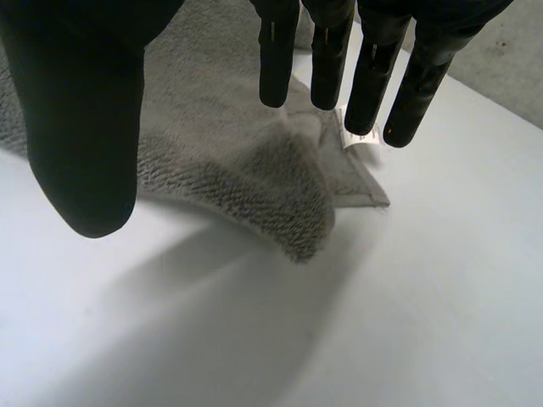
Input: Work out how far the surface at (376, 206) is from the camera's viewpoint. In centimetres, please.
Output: Close to 34.5 centimetres.
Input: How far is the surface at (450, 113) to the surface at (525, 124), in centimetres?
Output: It comes to 15.5 centimetres.
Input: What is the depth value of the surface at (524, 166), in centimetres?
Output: Maybe 45.2 centimetres.
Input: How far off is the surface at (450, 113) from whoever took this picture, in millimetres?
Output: 498 millimetres from the camera.
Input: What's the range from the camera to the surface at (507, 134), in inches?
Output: Maybe 19.8 inches.
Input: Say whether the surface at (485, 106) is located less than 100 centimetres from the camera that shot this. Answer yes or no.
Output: Yes.
